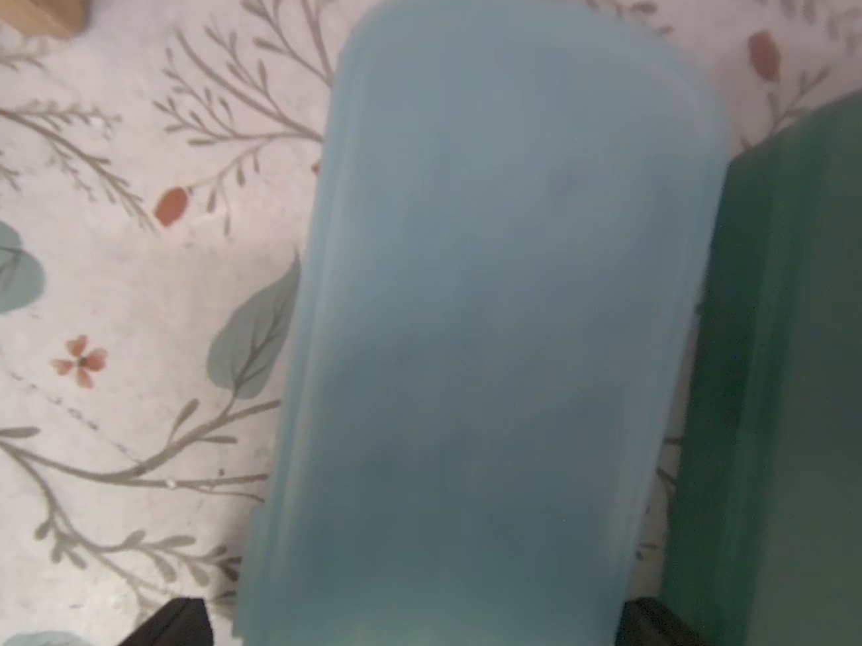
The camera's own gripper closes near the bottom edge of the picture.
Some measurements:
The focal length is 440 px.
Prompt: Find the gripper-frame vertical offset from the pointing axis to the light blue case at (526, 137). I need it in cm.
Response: Up: 8.7 centimeters.

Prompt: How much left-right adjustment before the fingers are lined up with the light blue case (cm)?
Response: Right: 2.3 centimeters.

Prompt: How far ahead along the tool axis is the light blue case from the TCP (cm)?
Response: ~4.4 centimeters.

